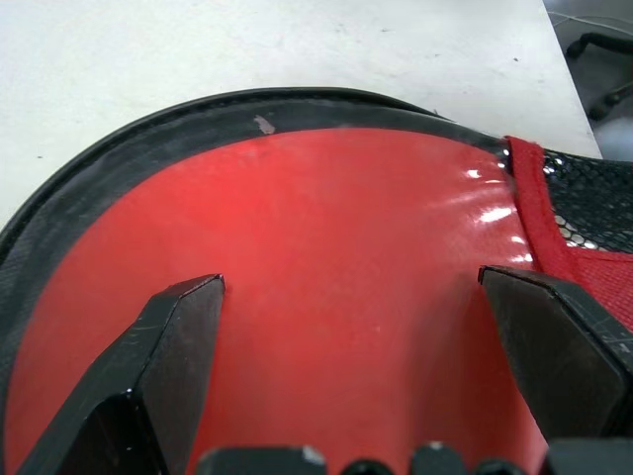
Is the surface at (439, 271) or is the surface at (298, 60) the farther one from the camera?
surface at (298, 60)
The surface at (196, 317) is how far from the surface at (298, 60) (millimeters)?
121
Estimate depth: the surface at (146, 397). [millimeters]
61
Is the surface at (330, 294) set back farther from the camera than the surface at (196, 317)?
yes
What's the as-the-crow-flies distance from the surface at (146, 397) to the surface at (330, 294) (millimeters)?
56
I need the actual distance from the surface at (439, 271) to the surface at (455, 173), not the on-screen one. [millimeters]
34
From the camera's point of view, is the surface at (15, 49) or the surface at (455, 173) farther away?
surface at (15, 49)
